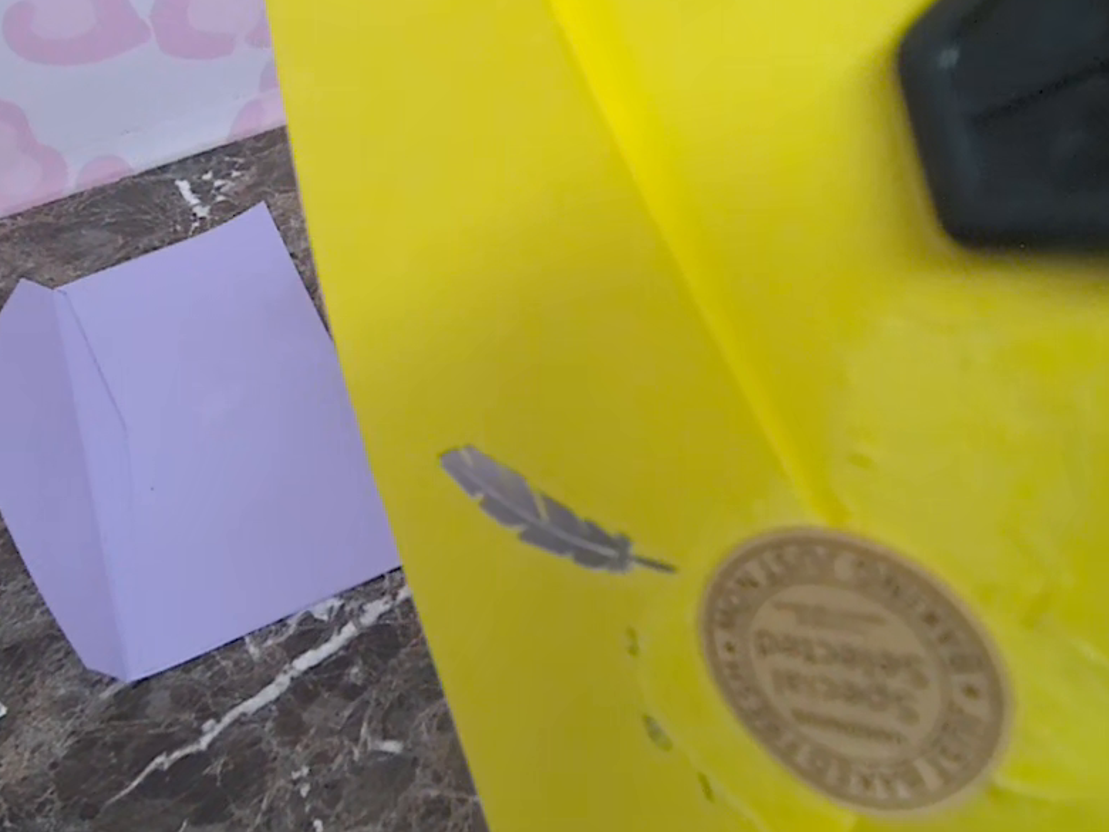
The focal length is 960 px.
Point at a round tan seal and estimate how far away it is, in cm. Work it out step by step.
Location: (892, 741)
Edge pixels: (771, 751), (940, 582)
Apparent size = sqrt((940 - 771)**2 + (751 - 582)**2) = 239 px
True size ~ 2.1 cm
Depth = focal length * true size / apparent size = 960 * 2.1 / 239 = 8.4 cm
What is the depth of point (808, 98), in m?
0.074
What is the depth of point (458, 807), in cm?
27.9
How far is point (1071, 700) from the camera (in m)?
0.070
